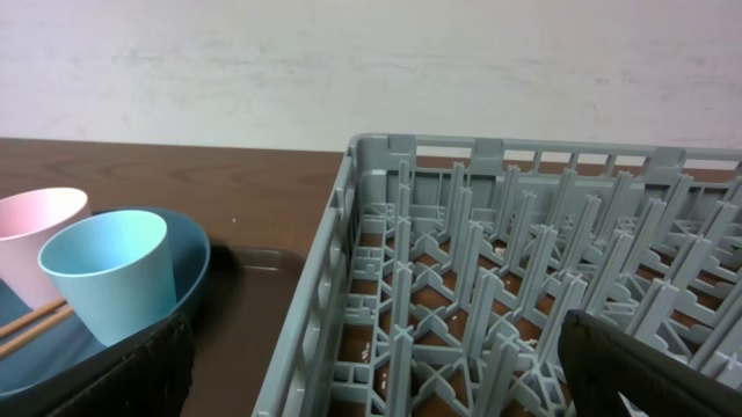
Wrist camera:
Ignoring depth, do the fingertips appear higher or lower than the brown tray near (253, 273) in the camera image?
Lower
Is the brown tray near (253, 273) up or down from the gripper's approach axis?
Down
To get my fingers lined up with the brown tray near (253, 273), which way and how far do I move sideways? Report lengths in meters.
Left 0.111 m
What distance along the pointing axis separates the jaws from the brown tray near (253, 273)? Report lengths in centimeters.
22.9 cm
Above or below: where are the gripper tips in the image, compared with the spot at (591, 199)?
Below
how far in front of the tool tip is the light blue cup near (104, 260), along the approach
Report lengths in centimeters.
16.5 cm
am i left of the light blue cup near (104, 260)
No
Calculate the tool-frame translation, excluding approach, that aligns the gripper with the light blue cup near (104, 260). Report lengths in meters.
Left 0.198 m and down 0.082 m
